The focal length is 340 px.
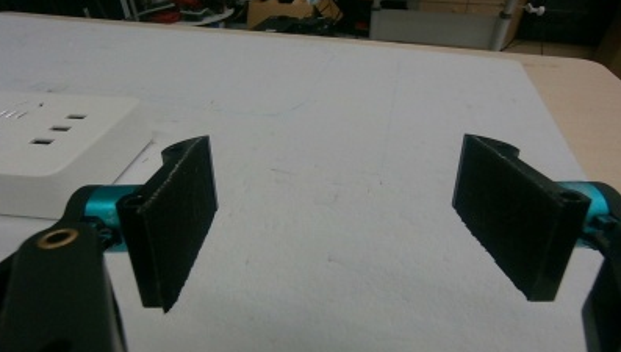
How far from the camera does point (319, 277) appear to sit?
15.0 centimetres

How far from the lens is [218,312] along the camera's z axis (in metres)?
0.137

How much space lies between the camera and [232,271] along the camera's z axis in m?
0.152

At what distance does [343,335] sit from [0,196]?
181 millimetres

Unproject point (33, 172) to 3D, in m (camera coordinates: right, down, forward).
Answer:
(-0.133, -0.001, 0.161)

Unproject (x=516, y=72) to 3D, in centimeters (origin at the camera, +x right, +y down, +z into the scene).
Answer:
(20.8, -10.4, 34.2)

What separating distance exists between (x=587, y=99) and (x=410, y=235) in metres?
0.263

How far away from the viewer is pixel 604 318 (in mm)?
64

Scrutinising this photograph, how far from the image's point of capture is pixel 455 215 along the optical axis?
18.2 cm

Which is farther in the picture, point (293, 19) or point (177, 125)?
point (293, 19)

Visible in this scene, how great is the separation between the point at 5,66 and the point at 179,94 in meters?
0.219

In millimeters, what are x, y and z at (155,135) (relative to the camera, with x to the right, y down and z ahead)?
(-112, -29, 244)

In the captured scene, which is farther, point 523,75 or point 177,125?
point 523,75

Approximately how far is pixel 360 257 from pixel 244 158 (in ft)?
0.339

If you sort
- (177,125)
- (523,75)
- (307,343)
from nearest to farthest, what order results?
(307,343) < (177,125) < (523,75)

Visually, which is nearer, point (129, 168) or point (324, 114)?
point (129, 168)

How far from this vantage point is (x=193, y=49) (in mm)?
398

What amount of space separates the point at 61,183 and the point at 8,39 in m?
0.422

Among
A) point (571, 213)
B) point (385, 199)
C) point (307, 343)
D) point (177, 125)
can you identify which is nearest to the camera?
point (571, 213)

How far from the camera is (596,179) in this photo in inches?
8.20

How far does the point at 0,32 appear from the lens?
1.508ft

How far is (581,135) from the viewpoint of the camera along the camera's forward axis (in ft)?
0.824

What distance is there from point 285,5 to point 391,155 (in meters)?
2.406
